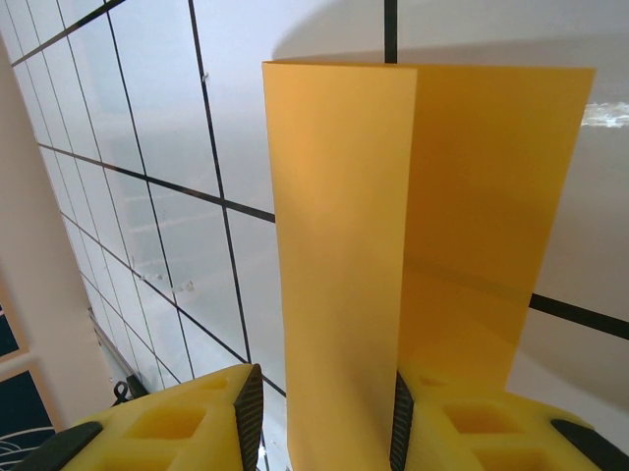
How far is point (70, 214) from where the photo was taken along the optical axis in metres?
0.522

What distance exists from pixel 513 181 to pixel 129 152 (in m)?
0.258

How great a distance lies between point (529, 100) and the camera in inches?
2.98

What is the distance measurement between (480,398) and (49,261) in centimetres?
71.5

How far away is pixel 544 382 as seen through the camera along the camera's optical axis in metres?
0.095

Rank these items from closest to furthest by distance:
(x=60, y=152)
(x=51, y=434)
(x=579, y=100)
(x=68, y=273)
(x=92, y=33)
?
(x=579, y=100) → (x=92, y=33) → (x=60, y=152) → (x=68, y=273) → (x=51, y=434)

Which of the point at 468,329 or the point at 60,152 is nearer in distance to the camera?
the point at 468,329

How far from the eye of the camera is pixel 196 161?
0.197 meters

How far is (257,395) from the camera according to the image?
0.090 m

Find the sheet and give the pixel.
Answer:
(344, 246)

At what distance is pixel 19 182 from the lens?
1.847 feet

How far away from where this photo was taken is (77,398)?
28.35 inches

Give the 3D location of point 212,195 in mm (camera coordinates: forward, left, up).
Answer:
(195, 51, 22)

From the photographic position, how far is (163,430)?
0.233 feet

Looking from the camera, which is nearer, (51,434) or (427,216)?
(427,216)

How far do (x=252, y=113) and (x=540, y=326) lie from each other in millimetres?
119

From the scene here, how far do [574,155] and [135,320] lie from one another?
1.446 ft

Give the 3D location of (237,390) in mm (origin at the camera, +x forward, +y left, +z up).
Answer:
(75, 15, -29)
